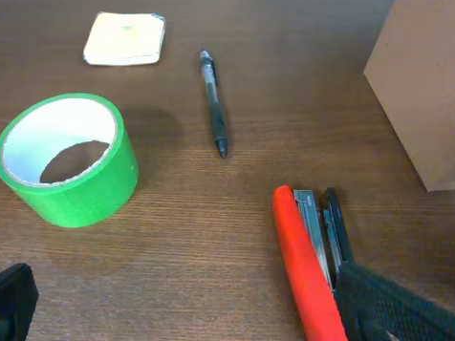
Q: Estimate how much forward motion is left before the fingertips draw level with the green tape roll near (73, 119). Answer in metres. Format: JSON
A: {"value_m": 0.168}
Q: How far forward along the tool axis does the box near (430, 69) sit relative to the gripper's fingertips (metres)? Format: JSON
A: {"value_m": 0.149}
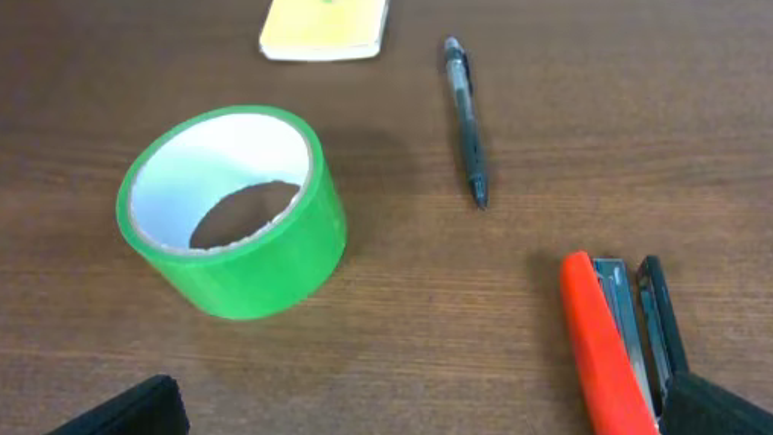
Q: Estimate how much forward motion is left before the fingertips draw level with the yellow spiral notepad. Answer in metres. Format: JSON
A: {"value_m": 0.304}
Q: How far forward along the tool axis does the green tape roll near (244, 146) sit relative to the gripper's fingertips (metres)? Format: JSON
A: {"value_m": 0.167}
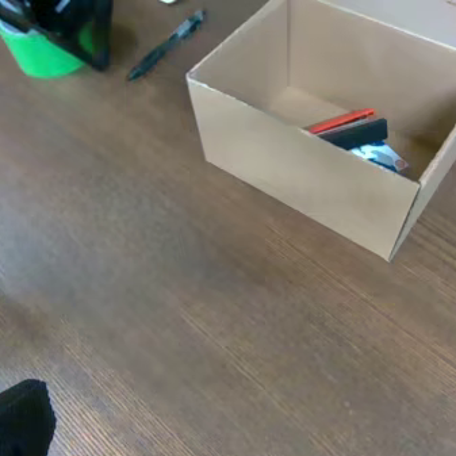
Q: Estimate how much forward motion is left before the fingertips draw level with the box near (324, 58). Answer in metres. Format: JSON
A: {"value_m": 0.372}
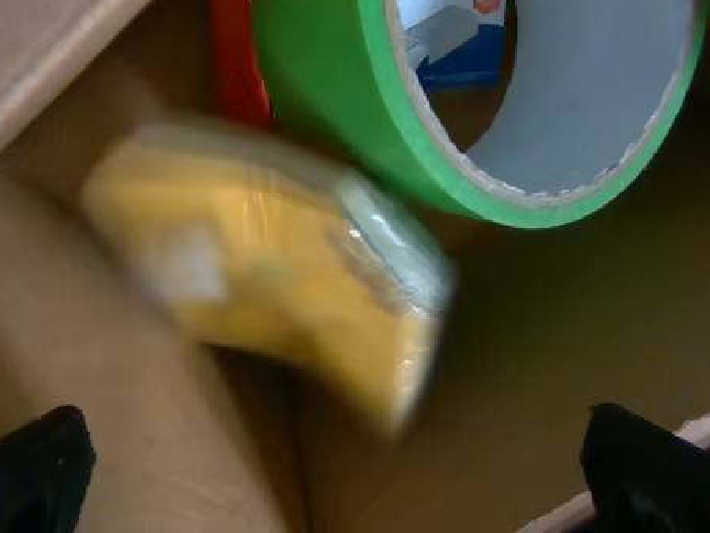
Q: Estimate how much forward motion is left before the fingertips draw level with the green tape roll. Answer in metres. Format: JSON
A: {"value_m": 0.065}
